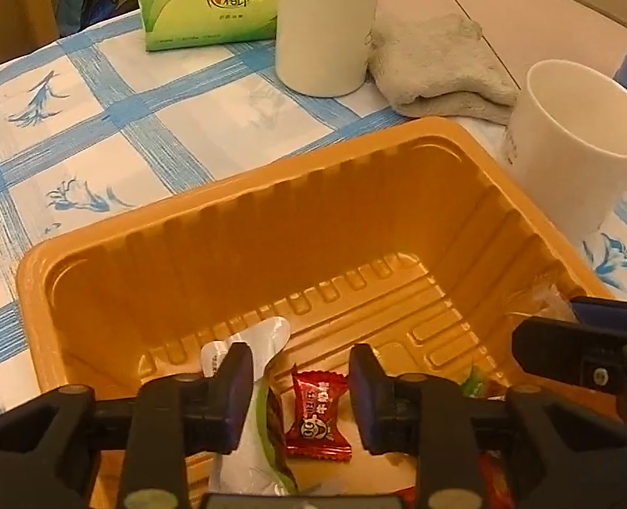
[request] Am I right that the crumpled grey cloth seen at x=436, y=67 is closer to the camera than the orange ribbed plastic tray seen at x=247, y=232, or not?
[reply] no
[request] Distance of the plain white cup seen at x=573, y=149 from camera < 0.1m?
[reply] no
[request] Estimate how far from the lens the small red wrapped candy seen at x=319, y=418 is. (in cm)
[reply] 20.4cm
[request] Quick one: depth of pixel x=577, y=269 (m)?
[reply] 0.200m
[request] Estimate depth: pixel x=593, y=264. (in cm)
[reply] 28.3cm
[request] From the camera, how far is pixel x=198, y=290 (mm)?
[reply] 226mm
